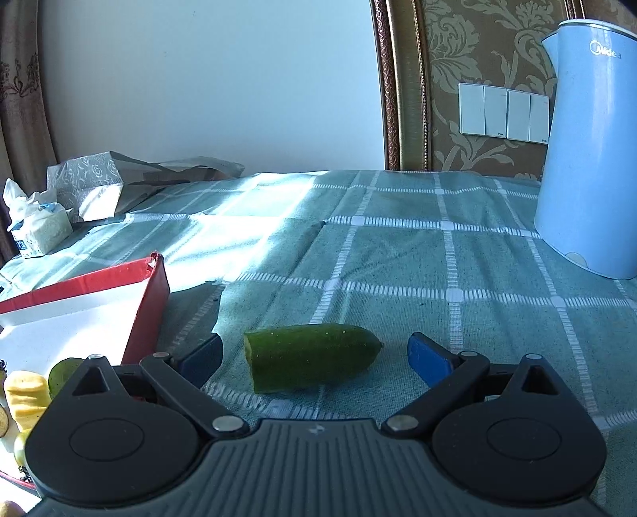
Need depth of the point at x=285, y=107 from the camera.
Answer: 546 millimetres
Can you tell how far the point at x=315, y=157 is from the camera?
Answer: 585 millimetres
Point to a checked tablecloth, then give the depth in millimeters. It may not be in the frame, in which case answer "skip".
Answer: x=458, y=259, 229 millimetres
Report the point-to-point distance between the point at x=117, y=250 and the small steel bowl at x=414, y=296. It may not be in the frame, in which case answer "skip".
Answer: skip
